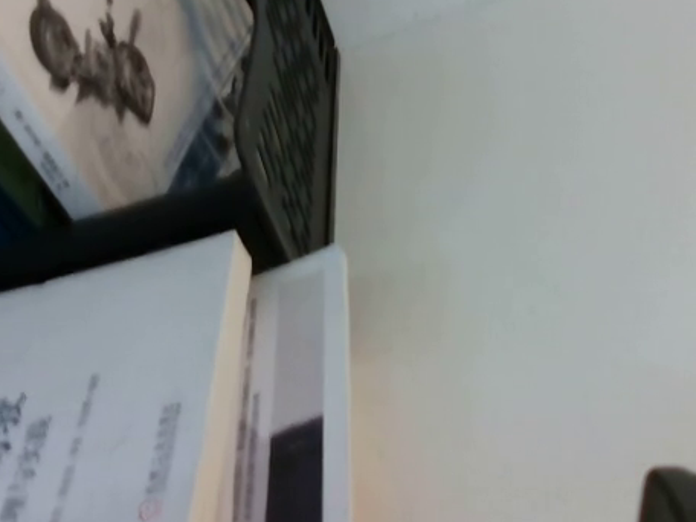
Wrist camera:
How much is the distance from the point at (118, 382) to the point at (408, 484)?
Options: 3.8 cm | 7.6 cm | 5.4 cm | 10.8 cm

10.8 cm

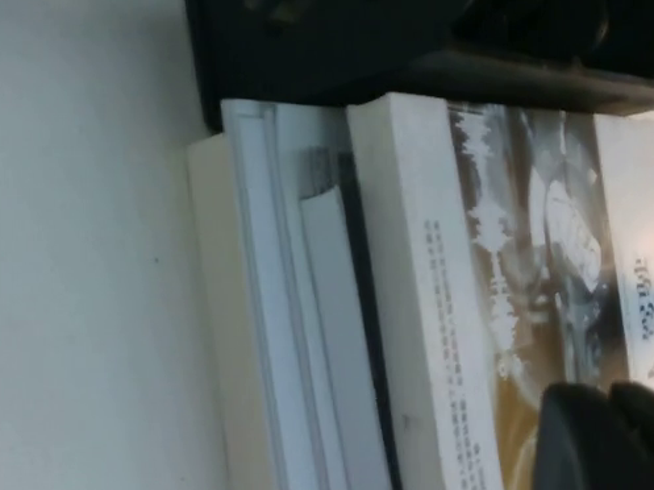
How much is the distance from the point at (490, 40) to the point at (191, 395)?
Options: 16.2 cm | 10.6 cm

16.2 cm

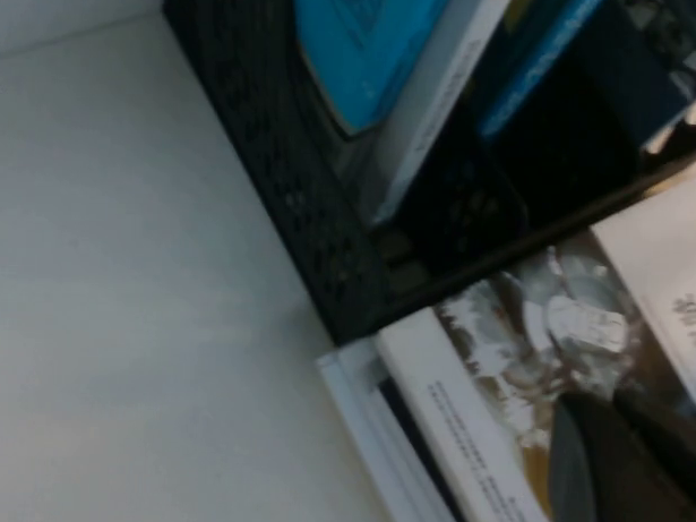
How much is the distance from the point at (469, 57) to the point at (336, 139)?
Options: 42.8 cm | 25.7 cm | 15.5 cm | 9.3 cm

9.3 cm

